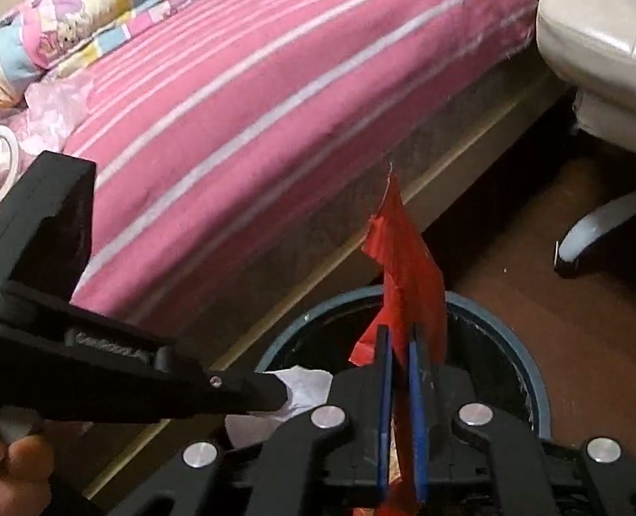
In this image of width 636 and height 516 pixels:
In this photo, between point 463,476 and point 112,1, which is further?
point 112,1

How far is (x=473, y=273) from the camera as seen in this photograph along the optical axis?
0.705m

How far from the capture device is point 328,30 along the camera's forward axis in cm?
39.6

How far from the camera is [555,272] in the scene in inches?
25.29

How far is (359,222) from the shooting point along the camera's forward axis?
506mm

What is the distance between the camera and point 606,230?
536mm

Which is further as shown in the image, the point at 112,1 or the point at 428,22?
the point at 112,1

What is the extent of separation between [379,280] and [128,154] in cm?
36.3

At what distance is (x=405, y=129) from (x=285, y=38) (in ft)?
0.586

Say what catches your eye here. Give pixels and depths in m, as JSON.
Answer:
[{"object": "red wrapper", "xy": [408, 277], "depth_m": 0.122}, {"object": "bed", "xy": [292, 79], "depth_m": 0.390}]

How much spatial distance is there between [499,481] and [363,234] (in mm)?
455

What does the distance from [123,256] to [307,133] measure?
0.706 ft

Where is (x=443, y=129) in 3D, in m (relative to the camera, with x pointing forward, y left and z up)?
(0.517, -0.167, 0.176)

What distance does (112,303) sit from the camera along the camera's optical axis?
0.345m

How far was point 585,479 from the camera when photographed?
0.185 feet

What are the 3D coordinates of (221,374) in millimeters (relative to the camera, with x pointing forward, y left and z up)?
(178, 45, -53)

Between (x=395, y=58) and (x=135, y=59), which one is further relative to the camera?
(x=135, y=59)

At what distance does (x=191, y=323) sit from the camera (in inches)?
16.10
